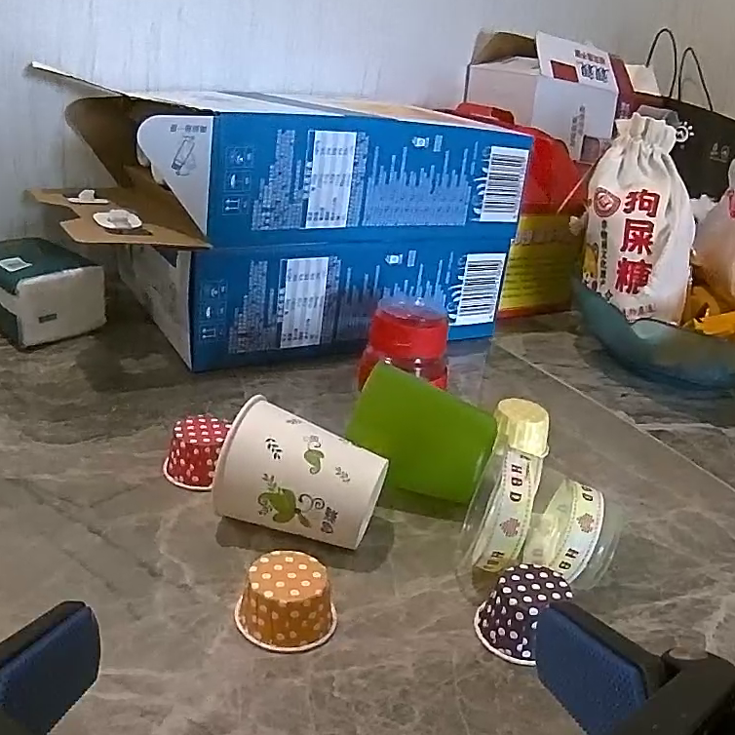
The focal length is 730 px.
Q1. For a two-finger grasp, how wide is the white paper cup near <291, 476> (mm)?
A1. around 59 millimeters

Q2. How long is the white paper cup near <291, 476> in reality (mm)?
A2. around 83 millimeters

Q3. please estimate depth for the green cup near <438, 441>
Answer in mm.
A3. around 420 millimeters

